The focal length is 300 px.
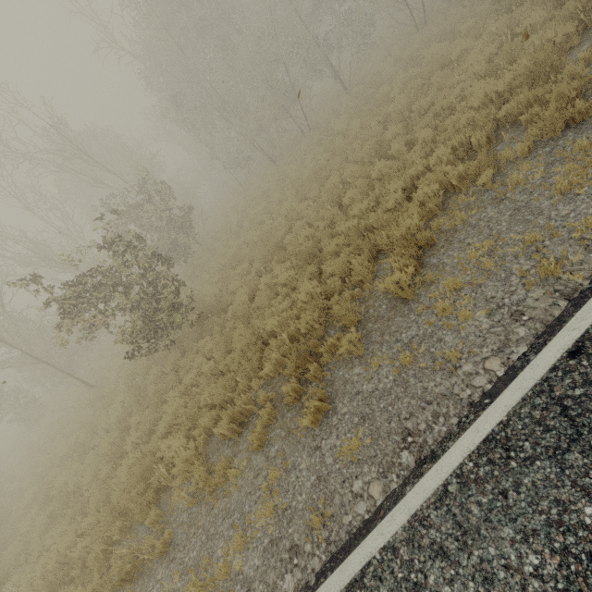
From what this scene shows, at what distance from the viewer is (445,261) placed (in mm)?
4961

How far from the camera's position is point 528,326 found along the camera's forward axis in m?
3.43

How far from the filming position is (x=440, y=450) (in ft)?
10.4

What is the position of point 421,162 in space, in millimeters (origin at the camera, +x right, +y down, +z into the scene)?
(3086, -3291, 7289)

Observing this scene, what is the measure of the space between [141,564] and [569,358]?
7208 millimetres

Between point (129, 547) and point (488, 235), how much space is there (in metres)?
8.22

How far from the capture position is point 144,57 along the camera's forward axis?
58.5 feet

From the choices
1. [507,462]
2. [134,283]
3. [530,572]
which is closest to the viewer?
[530,572]

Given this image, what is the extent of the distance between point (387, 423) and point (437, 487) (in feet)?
3.23

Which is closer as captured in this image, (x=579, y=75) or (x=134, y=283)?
(x=579, y=75)

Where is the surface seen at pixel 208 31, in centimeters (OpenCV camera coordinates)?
(-550, -1660, 1861)

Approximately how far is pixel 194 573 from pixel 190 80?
2540 centimetres

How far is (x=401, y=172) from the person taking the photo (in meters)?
7.62

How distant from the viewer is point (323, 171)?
1245 centimetres

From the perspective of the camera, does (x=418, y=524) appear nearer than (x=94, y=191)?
Yes

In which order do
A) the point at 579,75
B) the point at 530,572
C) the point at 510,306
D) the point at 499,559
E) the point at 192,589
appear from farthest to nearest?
the point at 579,75
the point at 192,589
the point at 510,306
the point at 499,559
the point at 530,572

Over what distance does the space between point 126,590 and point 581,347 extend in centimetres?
748

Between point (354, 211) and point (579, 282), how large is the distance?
510 centimetres

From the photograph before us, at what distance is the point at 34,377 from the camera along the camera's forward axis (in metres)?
20.6

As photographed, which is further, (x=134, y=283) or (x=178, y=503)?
(x=134, y=283)

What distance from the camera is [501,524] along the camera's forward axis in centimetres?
245

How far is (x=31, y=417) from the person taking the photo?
1953 centimetres
